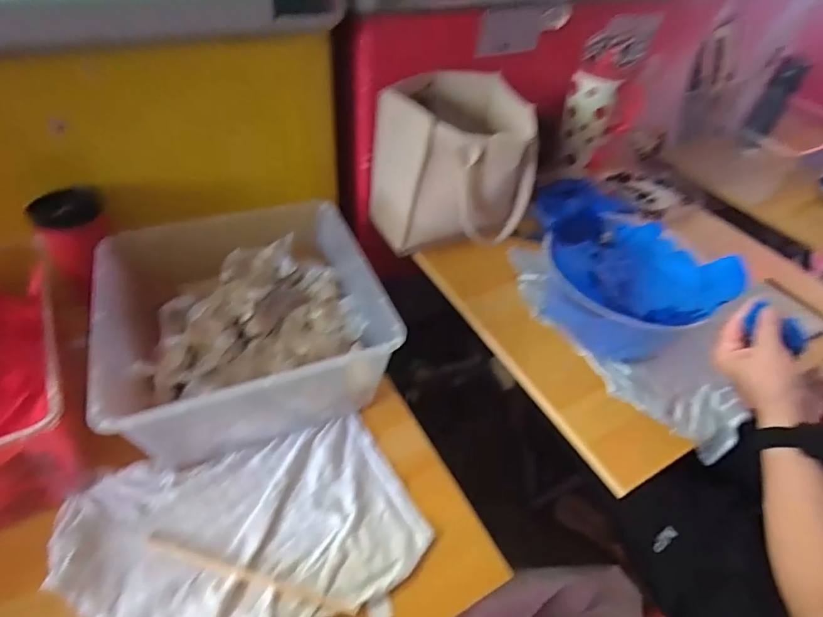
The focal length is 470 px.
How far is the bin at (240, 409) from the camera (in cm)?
57.6
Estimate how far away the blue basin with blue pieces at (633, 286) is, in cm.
64.1
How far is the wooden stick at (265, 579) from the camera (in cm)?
45.2
